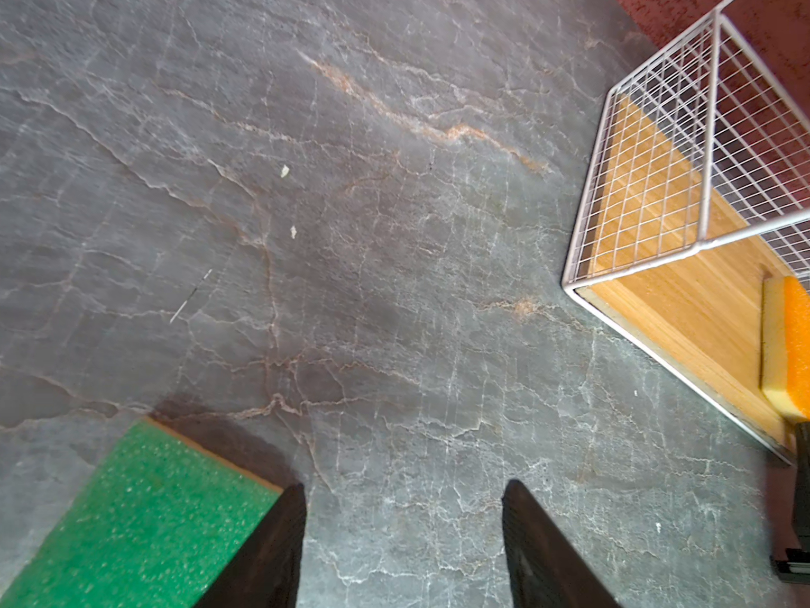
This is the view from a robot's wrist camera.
whats the distance to the green sponge from the gripper fingers
Measure in centimeters. 7.8 centimeters
